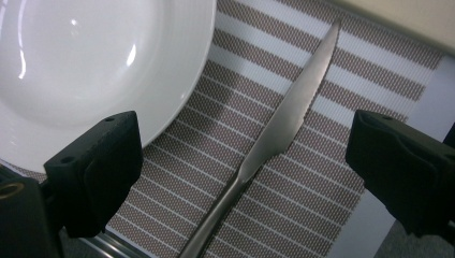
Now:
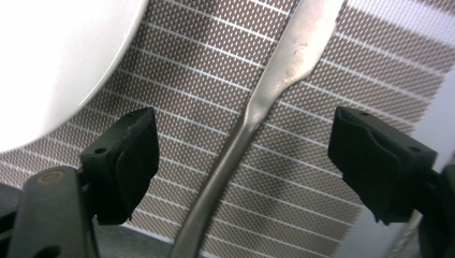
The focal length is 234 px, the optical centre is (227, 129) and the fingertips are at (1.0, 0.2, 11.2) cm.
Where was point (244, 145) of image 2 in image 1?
[236, 194]
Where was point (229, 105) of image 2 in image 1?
[229, 164]
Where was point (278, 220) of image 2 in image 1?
out of view
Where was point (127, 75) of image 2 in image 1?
[163, 134]
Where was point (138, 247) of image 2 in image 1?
out of view
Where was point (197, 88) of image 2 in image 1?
[209, 149]
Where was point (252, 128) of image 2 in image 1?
[243, 182]
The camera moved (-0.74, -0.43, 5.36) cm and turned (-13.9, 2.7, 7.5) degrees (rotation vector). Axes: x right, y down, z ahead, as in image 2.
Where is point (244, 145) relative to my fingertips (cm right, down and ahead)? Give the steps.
Same point in image 1: (236, 194)
Lens distortion: small
Corrected for the turn = (236, 194) rotated by (13.9, -2.7, -7.5) degrees = (229, 135)
Disparity in x = 229 - 244 = -15 px
Pixels from centre = 229 - 227 = 2 px
Depth = (focal length · move right - pixels from centre · move ahead) / disparity = (234 · (-0.74) - 2 · 5.36) / (-15) = (-173.16 - 10.72) / (-15) = -183.88 / (-15) = 12.3 cm
Right of the camera = (x - centre x) · depth / focal length = (244 - 227) · 12.3 / 234 = 0.9 cm
Down from the camera = (y - centre y) · depth / focal length = (145 - 129) · 12.3 / 234 = 0.8 cm
From the fingertips = (right, down, depth) - fingertips = (0.9, 0.8, 12.3) - (1.0, 0.2, 11.2) = (-0.1, 0.6, 1.1) cm
If I closed now, would that point be between the fingertips? maybe
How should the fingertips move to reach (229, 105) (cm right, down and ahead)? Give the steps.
Same point in image 1: (229, 164)
Lens distortion: small
Corrected for the turn = (229, 164) rotated by (13.9, -2.7, -7.5) degrees = (219, 107)
Disparity in x = 219 - 229 = -10 px
Pixels from centre = 219 - 227 = -8 px
Depth = (focal length · move right - pixels from centre · move ahead) / disparity = (234 · (-0.74) - (-8) · 5.36) / (-10) = (-173.16 - (-42.88)) / (-10) = -130.28 / (-10) = 13.0 cm
Right of the camera = (x - centre x) · depth / focal length = (229 - 227) · 13.0 / 234 = 0.1 cm
Down from the camera = (y - centre y) · depth / focal length = (105 - 129) · 13.0 / 234 = -1.3 cm
From the fingertips = (right, down, depth) - fingertips = (0.1, -1.3, 13.0) - (1.0, 0.2, 11.2) = (-0.9, -1.5, 1.8) cm
If I closed now, would that point be between the fingertips? no
